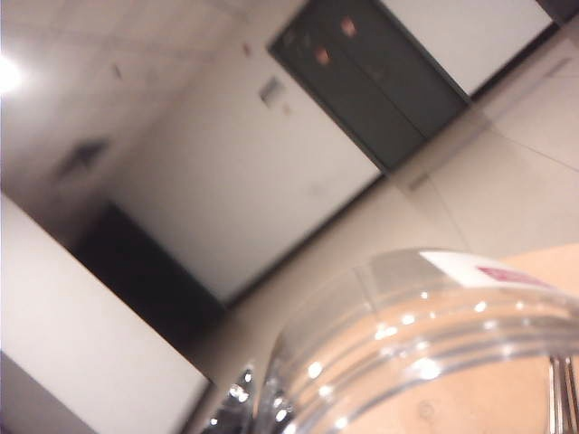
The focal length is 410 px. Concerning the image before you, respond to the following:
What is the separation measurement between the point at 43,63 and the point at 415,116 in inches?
94.62

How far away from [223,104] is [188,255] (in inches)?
53.98

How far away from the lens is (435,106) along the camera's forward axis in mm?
3075

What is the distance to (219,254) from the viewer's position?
144.03 inches

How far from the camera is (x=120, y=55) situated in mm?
2098

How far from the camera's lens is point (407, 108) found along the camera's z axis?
309.9 cm

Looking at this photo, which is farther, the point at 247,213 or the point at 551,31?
the point at 247,213

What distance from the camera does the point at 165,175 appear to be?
3.397 meters

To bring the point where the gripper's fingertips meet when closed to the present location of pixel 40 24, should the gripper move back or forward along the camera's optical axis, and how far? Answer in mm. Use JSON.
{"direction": "forward", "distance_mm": 1477}

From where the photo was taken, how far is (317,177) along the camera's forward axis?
3.360m

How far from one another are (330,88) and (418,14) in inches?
29.95

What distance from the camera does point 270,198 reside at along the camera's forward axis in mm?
3444

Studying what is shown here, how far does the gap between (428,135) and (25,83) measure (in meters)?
2.577

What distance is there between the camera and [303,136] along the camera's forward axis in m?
3.244

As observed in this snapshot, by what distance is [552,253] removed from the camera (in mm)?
351

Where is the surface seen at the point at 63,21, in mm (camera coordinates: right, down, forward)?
(-941, -795, 1660)

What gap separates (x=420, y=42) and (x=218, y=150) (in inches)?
66.96

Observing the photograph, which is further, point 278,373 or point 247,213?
point 247,213

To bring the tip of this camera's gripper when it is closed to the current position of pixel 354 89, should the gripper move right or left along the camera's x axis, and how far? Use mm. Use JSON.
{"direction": "right", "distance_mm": 436}

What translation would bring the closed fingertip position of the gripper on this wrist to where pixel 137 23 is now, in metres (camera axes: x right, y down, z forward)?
(-0.778, -0.999, 1.936)

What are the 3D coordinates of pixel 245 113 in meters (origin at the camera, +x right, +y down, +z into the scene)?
(-0.402, -0.817, 3.201)

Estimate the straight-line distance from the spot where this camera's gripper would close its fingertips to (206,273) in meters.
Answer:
3.765

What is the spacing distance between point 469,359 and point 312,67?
319.0 centimetres

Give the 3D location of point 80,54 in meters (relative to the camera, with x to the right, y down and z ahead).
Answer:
(-0.979, -0.738, 1.862)

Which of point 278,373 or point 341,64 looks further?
point 341,64

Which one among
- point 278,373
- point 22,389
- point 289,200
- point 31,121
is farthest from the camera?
point 289,200

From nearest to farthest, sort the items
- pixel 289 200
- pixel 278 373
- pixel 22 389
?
pixel 278 373
pixel 22 389
pixel 289 200
